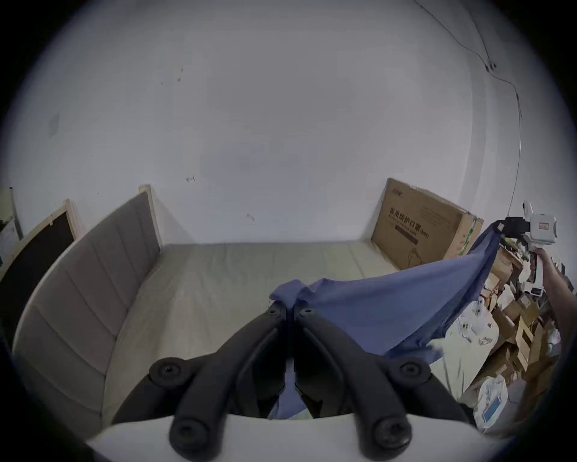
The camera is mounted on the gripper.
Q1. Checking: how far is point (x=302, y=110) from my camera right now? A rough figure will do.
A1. 743 mm

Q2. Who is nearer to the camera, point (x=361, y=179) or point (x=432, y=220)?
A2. point (x=432, y=220)

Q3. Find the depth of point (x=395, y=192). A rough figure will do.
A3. 1019 mm

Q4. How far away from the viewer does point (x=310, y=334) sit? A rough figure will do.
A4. 75 mm

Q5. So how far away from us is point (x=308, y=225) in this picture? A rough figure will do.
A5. 1094 mm

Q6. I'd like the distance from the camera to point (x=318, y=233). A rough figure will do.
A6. 1140 mm

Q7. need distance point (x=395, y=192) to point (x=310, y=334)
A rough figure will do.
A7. 1237 mm

